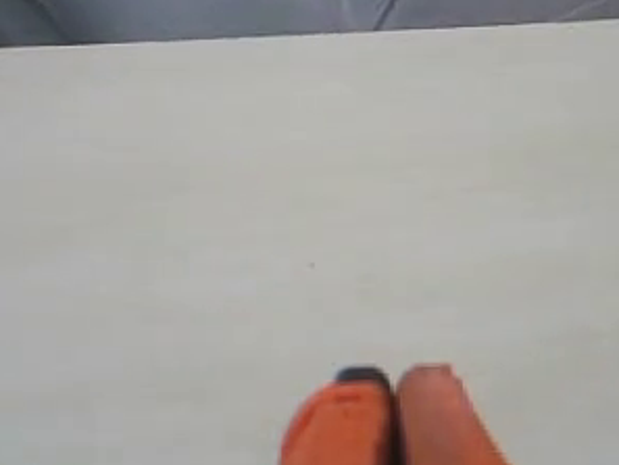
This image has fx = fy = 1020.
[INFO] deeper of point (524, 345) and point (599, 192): point (599, 192)
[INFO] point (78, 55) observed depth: 67.0 cm
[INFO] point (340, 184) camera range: 52.7 cm
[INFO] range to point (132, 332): 43.4 cm
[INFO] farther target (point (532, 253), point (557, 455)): point (532, 253)
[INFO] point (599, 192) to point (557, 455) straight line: 18.4 cm
